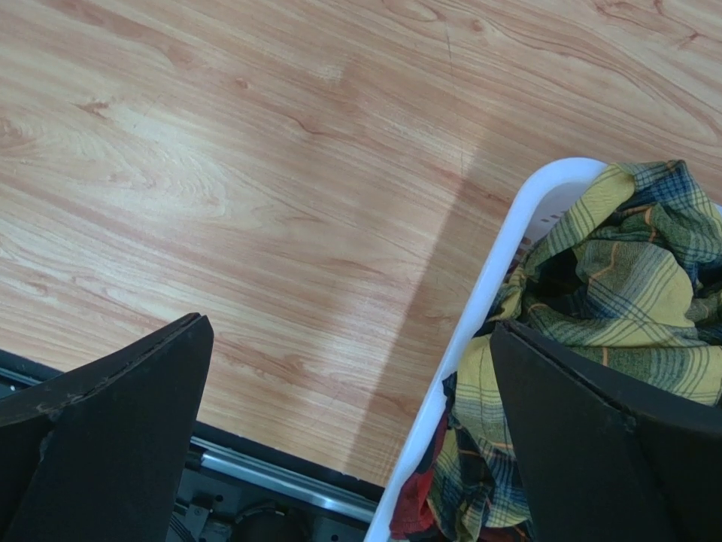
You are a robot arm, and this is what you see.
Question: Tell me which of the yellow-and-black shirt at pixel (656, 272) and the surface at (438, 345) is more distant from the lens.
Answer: The surface at (438, 345).

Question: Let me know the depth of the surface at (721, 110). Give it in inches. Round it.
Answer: About 15 in from the camera.

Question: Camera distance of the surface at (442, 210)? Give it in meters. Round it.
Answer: 0.38 m, roughly.

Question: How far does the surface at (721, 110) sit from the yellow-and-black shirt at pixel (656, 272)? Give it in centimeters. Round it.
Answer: Looks like 23 cm.

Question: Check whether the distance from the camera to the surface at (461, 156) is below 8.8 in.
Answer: No

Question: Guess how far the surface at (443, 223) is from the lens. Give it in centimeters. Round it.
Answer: About 38 cm from the camera.

